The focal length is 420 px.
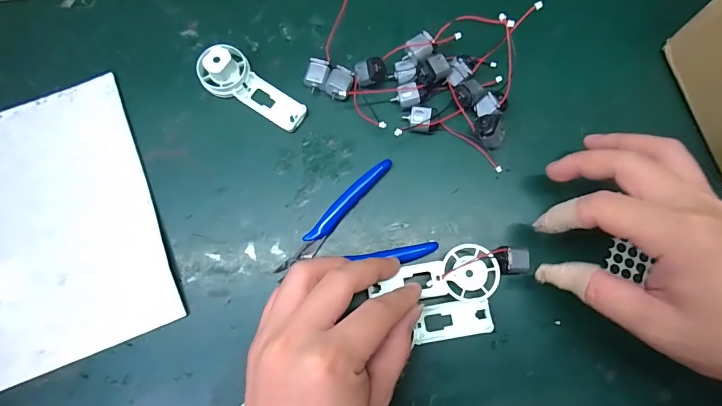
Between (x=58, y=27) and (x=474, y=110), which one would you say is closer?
(x=474, y=110)

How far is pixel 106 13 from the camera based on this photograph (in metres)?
0.369

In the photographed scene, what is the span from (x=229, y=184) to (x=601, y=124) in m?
0.309

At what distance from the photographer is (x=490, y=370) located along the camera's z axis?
303 mm

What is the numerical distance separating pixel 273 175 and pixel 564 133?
242 millimetres

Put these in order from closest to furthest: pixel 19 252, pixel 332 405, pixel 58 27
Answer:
pixel 332 405, pixel 19 252, pixel 58 27

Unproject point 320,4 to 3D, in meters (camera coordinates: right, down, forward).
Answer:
(-0.034, -0.175, 0.362)

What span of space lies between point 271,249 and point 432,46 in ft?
0.663

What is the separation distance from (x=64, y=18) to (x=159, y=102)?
120mm

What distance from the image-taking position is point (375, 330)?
0.793 ft

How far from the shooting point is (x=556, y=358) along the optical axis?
0.302 metres

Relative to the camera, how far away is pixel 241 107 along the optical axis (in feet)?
1.128

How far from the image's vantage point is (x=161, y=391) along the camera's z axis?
0.309m

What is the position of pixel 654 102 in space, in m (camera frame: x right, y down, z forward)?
(0.247, -0.085, 0.335)

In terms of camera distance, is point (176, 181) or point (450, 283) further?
point (176, 181)

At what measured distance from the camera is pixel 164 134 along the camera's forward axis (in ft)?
1.130

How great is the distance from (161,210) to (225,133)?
7.8 cm

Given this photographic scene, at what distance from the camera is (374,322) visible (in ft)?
0.799

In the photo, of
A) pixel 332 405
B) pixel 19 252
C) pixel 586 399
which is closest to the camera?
pixel 332 405

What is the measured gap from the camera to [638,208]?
0.222 m

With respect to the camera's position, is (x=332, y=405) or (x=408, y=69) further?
(x=408, y=69)

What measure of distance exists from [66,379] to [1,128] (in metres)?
0.203

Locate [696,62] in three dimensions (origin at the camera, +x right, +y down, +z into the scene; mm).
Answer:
(266, -112, 313)
